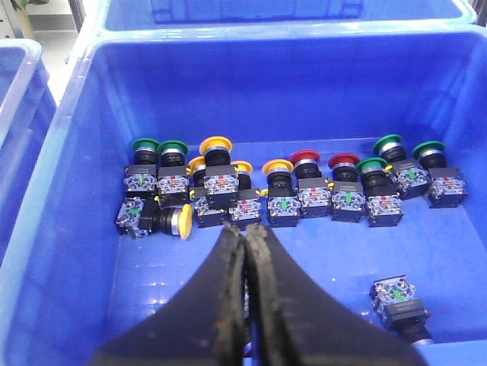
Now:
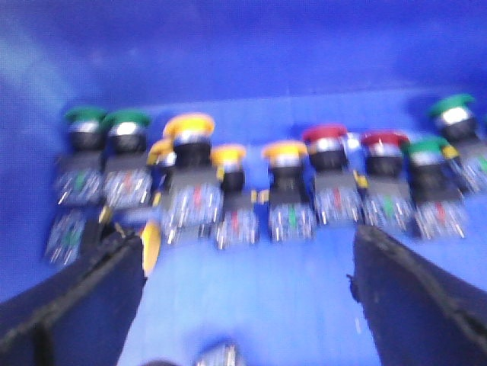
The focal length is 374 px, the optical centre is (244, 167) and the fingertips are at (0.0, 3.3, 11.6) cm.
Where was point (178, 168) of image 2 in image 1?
[208, 166]
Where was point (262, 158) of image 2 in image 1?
[263, 173]
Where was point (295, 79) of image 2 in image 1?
[284, 126]
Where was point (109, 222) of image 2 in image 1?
[159, 205]
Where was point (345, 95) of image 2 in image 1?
[318, 141]
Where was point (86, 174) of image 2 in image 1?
[146, 175]
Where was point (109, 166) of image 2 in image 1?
[161, 172]
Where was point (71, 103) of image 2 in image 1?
[136, 138]
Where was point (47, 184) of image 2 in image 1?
[120, 181]
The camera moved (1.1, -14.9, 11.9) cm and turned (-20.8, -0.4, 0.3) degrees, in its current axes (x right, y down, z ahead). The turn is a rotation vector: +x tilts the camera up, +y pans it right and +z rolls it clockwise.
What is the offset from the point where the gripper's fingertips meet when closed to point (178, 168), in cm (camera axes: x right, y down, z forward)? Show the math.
In image 1: (208, 166)
Lens distortion: small
With the camera's turn undone = (208, 166) rotated by (20.8, 0.4, -0.3) degrees = (208, 24)
Shift in y = 24 - 168 = -144 px
Pixels from centre = 24 - 167 = -143 px
Depth = (focal length * move down - pixels from centre * move ahead) / shift = (374 * (-14.9) - (-143) * 11.9) / (-144) = (-5572.6 - (-1701.7)) / (-144) = -3870.9 / (-144) = 26.9 cm
Right of the camera = (x - centre x) * depth / focal length = (178 - 244) * 26.9 / 374 = -4.7 cm
Down from the camera = (y - centre y) * depth / focal length = (168 - 167) * 26.9 / 374 = 0.1 cm
Offset = (right, down, depth) - fingertips = (-4.7, 0.1, 26.9) - (0.0, 3.3, 11.6) = (-4.7, -3.2, 15.3) cm
Between the fingers? no
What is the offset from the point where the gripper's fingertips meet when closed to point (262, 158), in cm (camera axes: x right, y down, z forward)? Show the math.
In image 1: (263, 173)
Lens distortion: small
With the camera's turn undone = (263, 173) rotated by (20.8, 0.4, -0.3) degrees = (267, 32)
Shift in y = 32 - 158 = -126 px
Pixels from centre = 32 - 167 = -135 px
Depth = (focal length * move down - pixels from centre * move ahead) / shift = (374 * (-14.9) - (-135) * 11.9) / (-126) = (-5572.6 - (-1606.5)) / (-126) = -3966.1 / (-126) = 31.5 cm
Right of the camera = (x - centre x) * depth / focal length = (262 - 244) * 31.5 / 374 = 1.5 cm
Down from the camera = (y - centre y) * depth / focal length = (158 - 167) * 31.5 / 374 = -0.8 cm
Offset = (right, down, depth) - fingertips = (1.5, -0.8, 31.5) - (0.0, 3.3, 11.6) = (1.5, -4.1, 19.9) cm
Between the fingers? no
